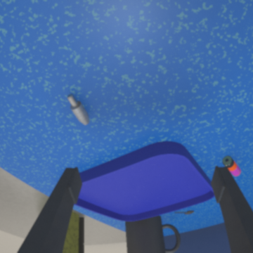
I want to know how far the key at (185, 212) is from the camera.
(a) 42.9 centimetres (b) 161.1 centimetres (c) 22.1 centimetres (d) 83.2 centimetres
a
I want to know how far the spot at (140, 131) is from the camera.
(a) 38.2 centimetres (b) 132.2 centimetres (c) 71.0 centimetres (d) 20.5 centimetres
d
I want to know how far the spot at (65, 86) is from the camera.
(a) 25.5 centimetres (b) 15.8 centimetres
b
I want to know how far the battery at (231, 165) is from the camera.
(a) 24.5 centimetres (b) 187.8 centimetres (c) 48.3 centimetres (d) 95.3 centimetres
a
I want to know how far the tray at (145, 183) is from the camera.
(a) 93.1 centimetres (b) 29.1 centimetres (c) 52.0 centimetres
b
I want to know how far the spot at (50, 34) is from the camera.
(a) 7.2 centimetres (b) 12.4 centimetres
b
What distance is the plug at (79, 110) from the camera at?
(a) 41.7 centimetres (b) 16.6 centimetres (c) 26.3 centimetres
b
